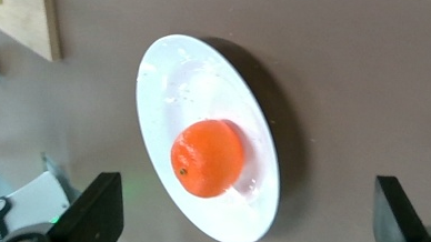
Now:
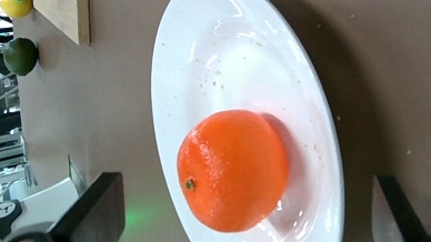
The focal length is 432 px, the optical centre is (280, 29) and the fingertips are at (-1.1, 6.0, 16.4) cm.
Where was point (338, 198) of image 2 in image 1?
[275, 169]
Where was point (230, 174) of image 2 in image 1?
[209, 163]
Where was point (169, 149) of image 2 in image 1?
[156, 146]
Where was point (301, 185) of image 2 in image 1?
[252, 164]
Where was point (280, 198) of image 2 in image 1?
[240, 172]
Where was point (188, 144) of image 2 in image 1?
[177, 146]
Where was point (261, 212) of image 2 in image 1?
[229, 183]
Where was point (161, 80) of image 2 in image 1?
[145, 98]
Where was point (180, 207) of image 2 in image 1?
[169, 185]
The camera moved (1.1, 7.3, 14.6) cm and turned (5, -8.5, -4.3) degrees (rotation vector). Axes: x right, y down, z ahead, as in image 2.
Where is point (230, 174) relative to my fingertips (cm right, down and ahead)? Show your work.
Same point in image 1: (209, 163)
Lens distortion: small
Corrected for the turn = (209, 163) rotated by (-5, 8.5, 4.3) degrees = (261, 200)
Shift in x = 261 - 230 = 31 px
Pixels from centre = 261 - 280 = -19 px
Depth = (focal length * move right - pixels from centre * move ahead) / shift = (432 * 1.1 - (-19) * 14.6) / 31 = (475.2 - (-277.4)) / 31 = 752.6 / 31 = 24.3 cm
Right of the camera = (x - centre x) * depth / focal length = (230 - 280) * 24.3 / 432 = -2.8 cm
Down from the camera = (y - centre y) * depth / focal length = (174 - 29) * 24.3 / 432 = 8.2 cm
From the fingertips = (right, down, depth) - fingertips = (-2.8, 8.2, 24.3) - (-1.1, 6.0, 16.4) = (-1.7, 2.2, 7.9) cm
Between the fingers? no
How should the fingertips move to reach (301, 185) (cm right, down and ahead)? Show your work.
Same point in image 1: (252, 164)
Lens distortion: small
Corrected for the turn = (252, 164) rotated by (-5, 8.5, 4.3) degrees = (304, 206)
Shift in y = 206 - 185 = 21 px
Pixels from centre = 206 - 29 = 177 px
Depth = (focal length * move down - pixels from centre * move ahead) / shift = (432 * 7.3 - 177 * 14.6) / 21 = (3153.6 - 2584.2) / 21 = 569.4 / 21 = 27.1 cm
Right of the camera = (x - centre x) * depth / focal length = (301 - 280) * 27.1 / 432 = 1.3 cm
Down from the camera = (y - centre y) * depth / focal length = (185 - 29) * 27.1 / 432 = 9.8 cm
From the fingertips = (right, down, depth) - fingertips = (1.3, 9.8, 27.1) - (-1.1, 6.0, 16.4) = (2.4, 3.8, 10.7) cm
Between the fingers? no
